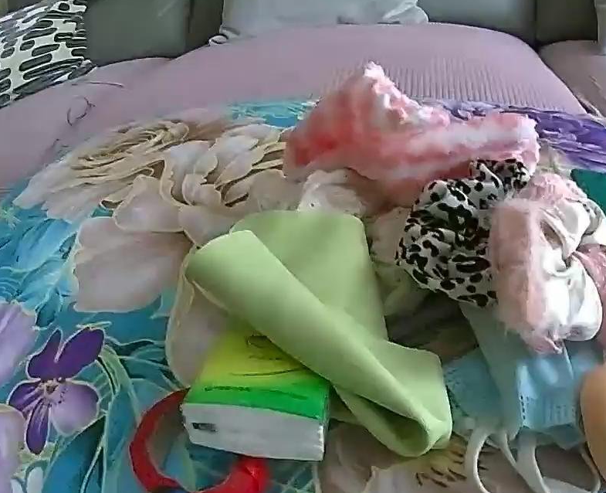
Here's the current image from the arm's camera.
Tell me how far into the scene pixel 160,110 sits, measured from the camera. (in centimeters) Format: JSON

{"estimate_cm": 56.9}

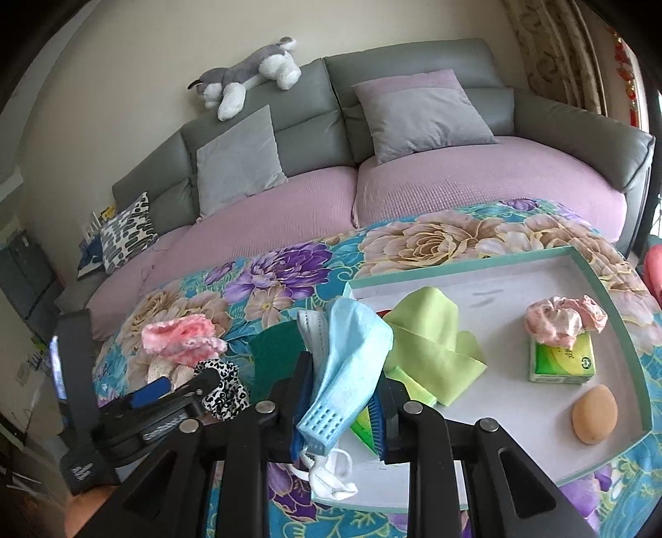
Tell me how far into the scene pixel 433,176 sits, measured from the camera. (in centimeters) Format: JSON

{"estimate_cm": 50.8}

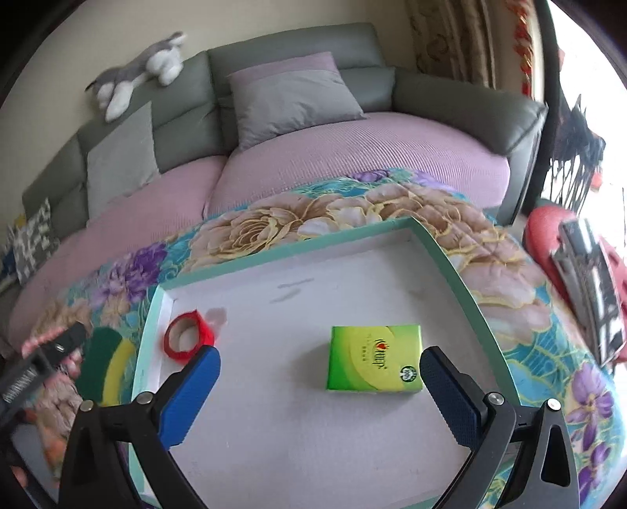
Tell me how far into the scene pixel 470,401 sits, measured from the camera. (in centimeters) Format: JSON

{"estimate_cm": 6.2}

